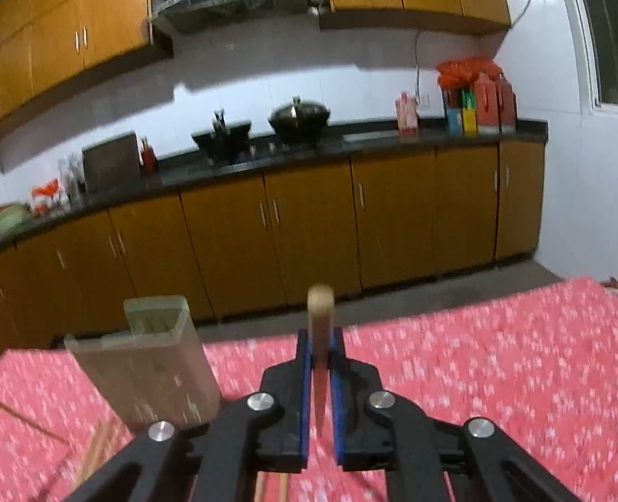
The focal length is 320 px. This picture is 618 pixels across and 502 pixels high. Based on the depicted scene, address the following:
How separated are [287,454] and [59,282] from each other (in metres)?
1.922

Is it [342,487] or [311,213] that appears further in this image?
[311,213]

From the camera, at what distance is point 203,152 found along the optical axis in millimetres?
1786

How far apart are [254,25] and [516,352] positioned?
198.8 cm

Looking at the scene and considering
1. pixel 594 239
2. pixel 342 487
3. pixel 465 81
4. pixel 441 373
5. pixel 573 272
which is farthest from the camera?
pixel 465 81

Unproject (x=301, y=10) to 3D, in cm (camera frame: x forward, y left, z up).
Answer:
(148.6, 5.7, 140.1)

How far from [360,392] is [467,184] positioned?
161.5cm

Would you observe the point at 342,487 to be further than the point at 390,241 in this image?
No

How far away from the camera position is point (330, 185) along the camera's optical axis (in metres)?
1.383

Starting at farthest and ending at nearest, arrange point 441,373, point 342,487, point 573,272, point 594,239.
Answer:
point 573,272, point 594,239, point 441,373, point 342,487

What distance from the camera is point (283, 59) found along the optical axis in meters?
1.642

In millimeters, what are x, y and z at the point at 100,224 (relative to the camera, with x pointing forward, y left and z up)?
(1307, 1004, 136)

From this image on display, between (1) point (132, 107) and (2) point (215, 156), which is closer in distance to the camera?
(2) point (215, 156)

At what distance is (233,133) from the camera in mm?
1431

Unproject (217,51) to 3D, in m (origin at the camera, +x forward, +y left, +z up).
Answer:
(1.579, 0.548, 1.177)

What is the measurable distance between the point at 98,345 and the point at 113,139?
1.908m

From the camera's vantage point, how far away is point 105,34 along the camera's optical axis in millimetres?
1130

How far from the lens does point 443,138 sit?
1.372 m

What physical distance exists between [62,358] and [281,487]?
464 millimetres

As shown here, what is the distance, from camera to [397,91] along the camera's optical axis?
176.8cm

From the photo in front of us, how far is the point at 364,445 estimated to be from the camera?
6.1 centimetres

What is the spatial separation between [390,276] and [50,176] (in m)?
2.336

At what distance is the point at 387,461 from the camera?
59 mm
